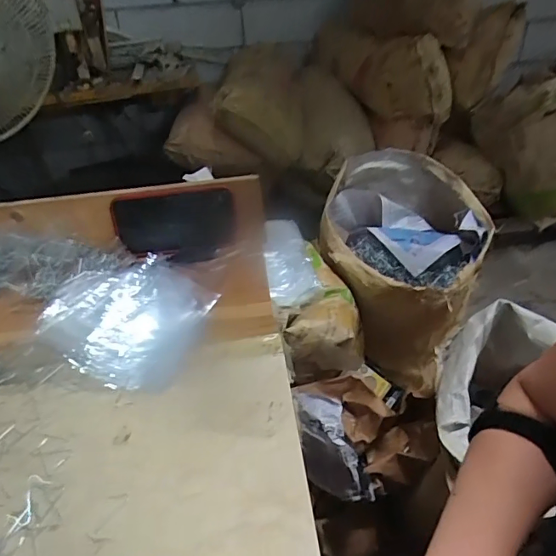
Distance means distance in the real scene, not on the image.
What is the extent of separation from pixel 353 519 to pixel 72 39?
1.664 m

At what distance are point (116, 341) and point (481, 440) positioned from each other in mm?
343

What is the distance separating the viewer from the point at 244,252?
0.612 m

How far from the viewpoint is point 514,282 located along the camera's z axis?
1.712 metres

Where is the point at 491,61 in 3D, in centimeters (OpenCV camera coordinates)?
(74.2, -75.1, 165.6)

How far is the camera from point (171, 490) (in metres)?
0.359

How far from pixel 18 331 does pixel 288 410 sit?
31.5cm

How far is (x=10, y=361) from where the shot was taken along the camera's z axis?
1.575ft

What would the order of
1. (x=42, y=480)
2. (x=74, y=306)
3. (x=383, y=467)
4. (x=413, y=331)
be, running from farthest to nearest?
(x=413, y=331)
(x=383, y=467)
(x=74, y=306)
(x=42, y=480)

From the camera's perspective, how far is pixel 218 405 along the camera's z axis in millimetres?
430

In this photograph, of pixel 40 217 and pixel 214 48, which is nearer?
pixel 40 217

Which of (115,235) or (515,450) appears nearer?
(515,450)

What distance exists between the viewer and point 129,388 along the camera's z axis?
43.8 cm

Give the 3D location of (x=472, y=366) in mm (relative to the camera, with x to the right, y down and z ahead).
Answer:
(264, 121, 648)

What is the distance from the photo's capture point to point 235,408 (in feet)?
1.399

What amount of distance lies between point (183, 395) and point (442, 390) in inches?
14.58

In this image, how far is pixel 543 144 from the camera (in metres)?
1.663

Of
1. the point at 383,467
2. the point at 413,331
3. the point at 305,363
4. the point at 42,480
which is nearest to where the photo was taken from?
the point at 42,480

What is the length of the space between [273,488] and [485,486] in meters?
0.150

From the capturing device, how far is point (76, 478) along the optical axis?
37.0 cm

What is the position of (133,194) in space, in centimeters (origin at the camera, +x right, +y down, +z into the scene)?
(-17.9, -10.3, 58.9)

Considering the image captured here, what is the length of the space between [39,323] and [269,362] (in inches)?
9.70

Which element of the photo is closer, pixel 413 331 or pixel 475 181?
pixel 413 331
